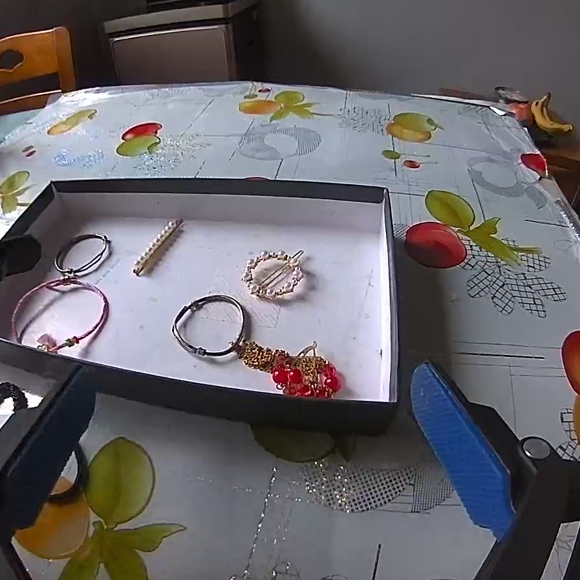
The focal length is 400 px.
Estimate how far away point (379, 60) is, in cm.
121.1
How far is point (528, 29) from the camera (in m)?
0.931
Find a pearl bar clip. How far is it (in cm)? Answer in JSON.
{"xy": [159, 246], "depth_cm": 30.7}
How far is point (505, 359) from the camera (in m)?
0.206
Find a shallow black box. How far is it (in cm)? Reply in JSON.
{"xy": [390, 288], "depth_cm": 21.6}
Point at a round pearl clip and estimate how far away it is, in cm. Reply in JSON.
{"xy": [277, 275], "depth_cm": 27.0}
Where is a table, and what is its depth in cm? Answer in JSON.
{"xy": [319, 533], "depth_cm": 15.4}
